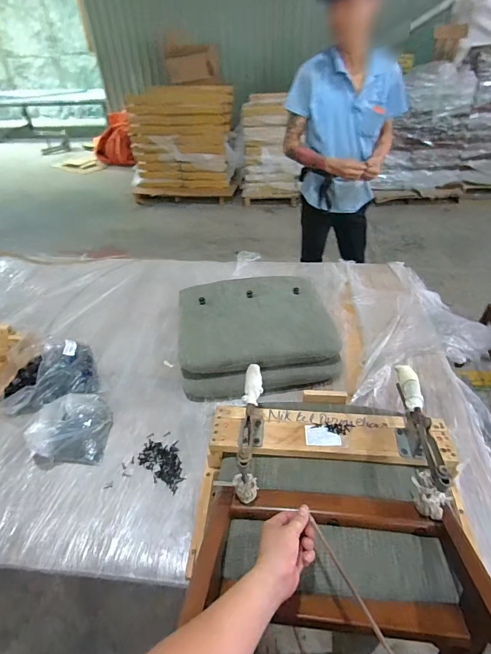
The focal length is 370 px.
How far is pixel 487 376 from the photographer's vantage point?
195.1 centimetres

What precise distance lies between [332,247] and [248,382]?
1.352 meters

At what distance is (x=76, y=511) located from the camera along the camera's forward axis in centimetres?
76.7

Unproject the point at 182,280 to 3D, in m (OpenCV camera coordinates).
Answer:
(-0.241, -0.179, 1.410)

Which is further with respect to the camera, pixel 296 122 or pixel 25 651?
pixel 296 122

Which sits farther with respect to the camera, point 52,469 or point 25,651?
point 25,651

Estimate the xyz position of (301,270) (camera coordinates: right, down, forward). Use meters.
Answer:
(0.232, -0.233, 1.536)

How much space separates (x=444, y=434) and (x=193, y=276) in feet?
3.330

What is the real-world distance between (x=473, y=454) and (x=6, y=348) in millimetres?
1246

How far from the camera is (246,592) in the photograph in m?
0.448

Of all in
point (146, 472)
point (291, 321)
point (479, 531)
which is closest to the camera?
point (479, 531)

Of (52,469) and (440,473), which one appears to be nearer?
(440,473)

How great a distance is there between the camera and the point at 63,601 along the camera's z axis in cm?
123.9

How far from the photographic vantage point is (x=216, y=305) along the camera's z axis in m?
1.116

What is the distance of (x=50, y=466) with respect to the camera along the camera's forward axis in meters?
0.844

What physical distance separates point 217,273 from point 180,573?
3.441 feet

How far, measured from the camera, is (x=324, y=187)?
5.478 ft

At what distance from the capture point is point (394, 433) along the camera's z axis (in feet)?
2.497

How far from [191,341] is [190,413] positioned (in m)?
0.198

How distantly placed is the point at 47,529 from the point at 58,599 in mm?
756

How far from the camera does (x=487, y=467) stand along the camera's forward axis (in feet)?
2.650

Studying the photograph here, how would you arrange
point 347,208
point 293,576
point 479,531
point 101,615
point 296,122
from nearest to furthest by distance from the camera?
point 293,576, point 479,531, point 101,615, point 296,122, point 347,208

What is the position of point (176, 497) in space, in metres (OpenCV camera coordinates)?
(-0.148, 0.366, 0.785)
